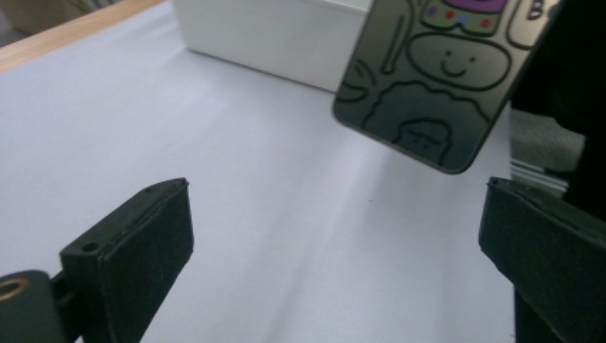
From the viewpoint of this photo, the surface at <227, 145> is 28 centimeters away.
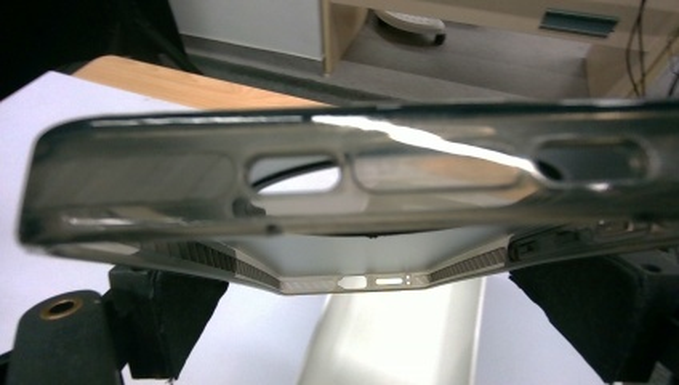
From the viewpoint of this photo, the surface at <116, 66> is 60 centimeters away.
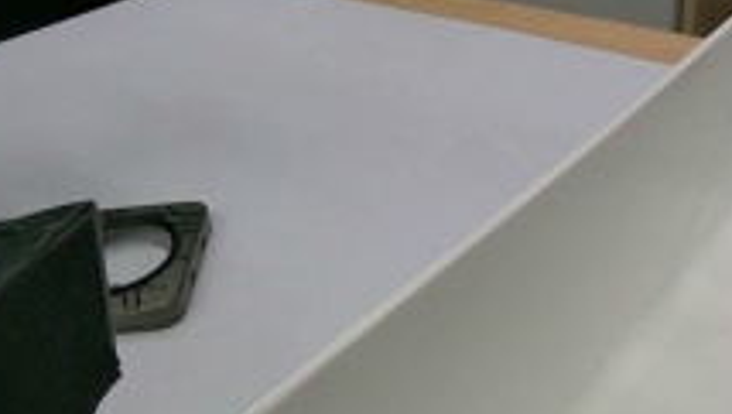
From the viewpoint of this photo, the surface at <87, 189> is 41 centimeters away.
